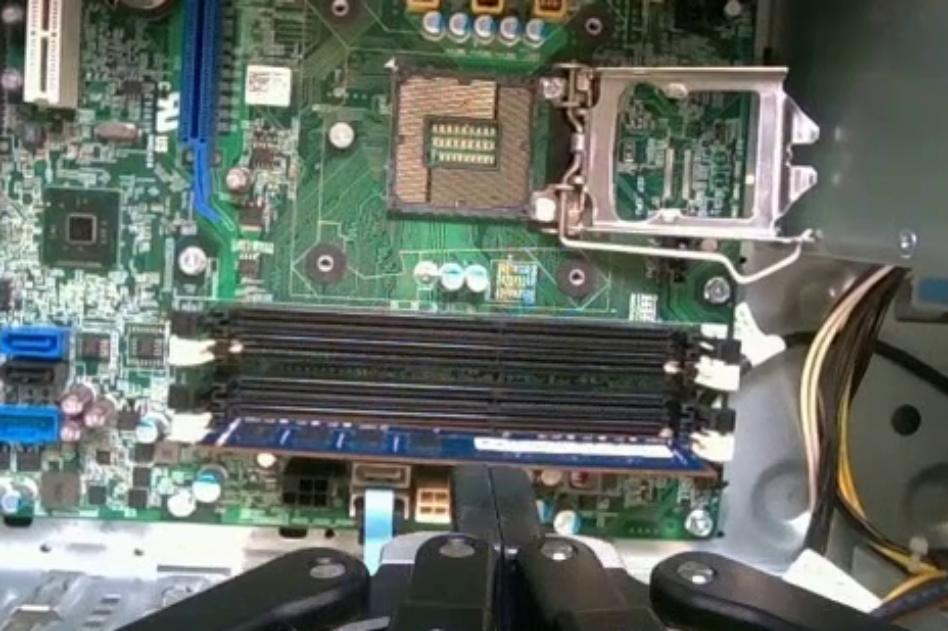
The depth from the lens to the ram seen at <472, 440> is 8.8 inches.
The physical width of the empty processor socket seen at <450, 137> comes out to 1.6 inches.
